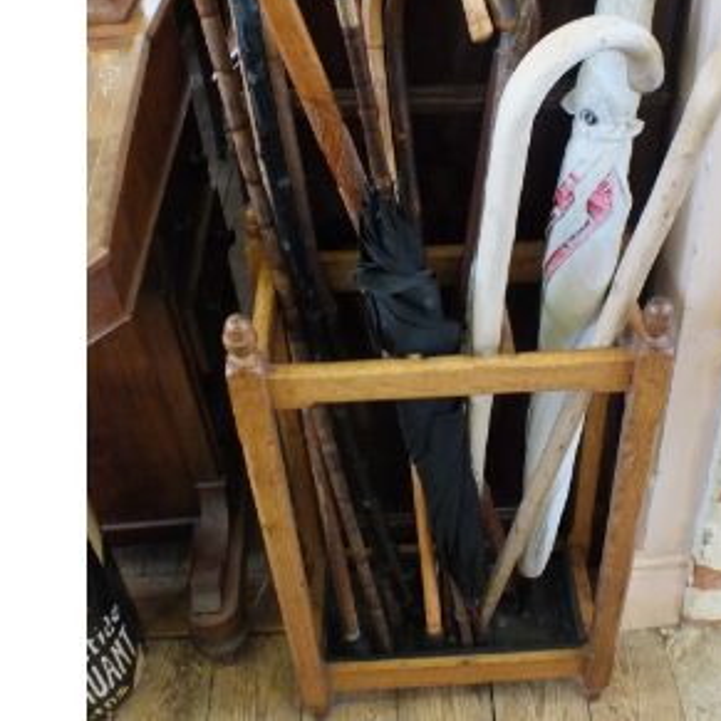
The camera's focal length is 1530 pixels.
Query: If I'm looking through this camera, how far away is the folded black umbrella at column 422, row 419? A rough figure will do. Reply in plain English.
Result: I'd say 6 feet.
Query: I'd like the distance from the camera to the spot at pixel column 442, row 239. A rough figure will do. Reply in plain English.
Result: It's 7 feet away.
Query: Distance of the wooden walking cane at column 266, row 231 from the lens? A rough figure will do. Reply in plain English.
Result: Roughly 6 feet from the viewpoint.
